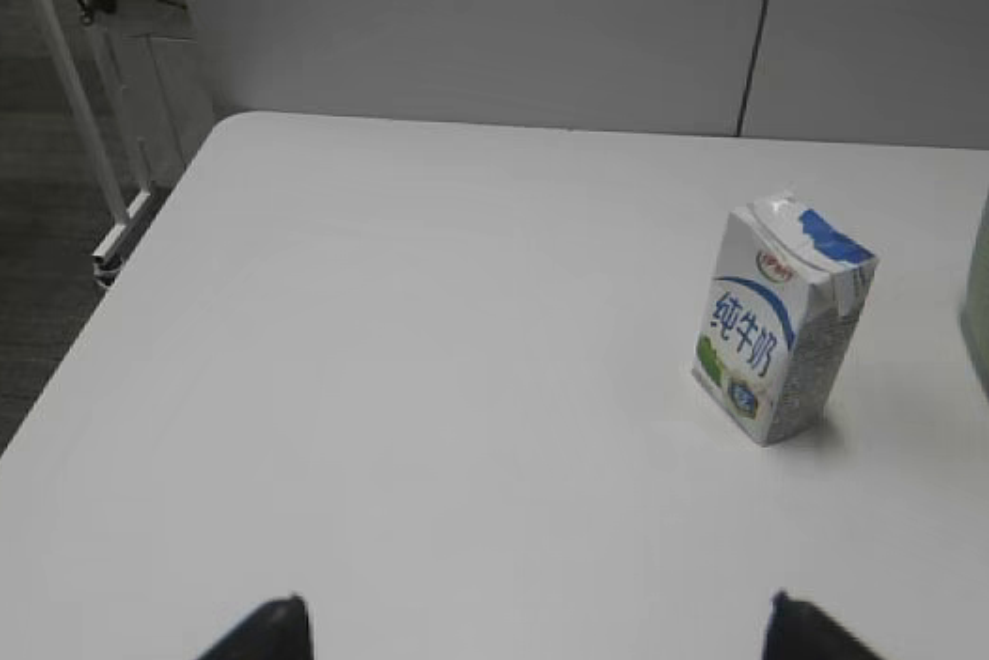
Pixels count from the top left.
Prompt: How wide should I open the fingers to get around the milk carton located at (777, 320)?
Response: 7.4cm

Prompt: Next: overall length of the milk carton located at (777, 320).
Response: 11.6cm

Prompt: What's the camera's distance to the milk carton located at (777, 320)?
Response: 43.6cm

